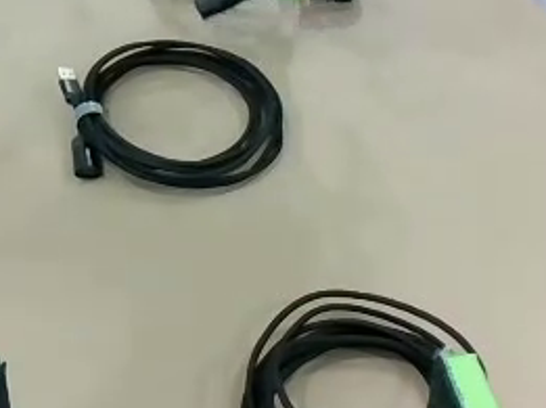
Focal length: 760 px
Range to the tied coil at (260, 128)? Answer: 53.2 centimeters
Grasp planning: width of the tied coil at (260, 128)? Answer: 14.9 centimeters
